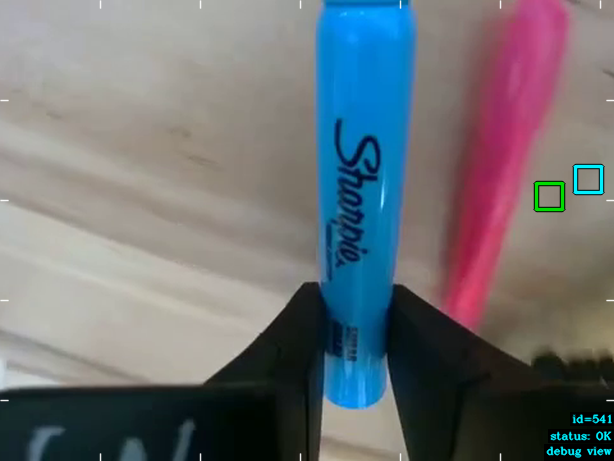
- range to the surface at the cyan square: 99 millimeters
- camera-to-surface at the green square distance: 102 millimeters
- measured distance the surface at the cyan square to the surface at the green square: 10 millimeters
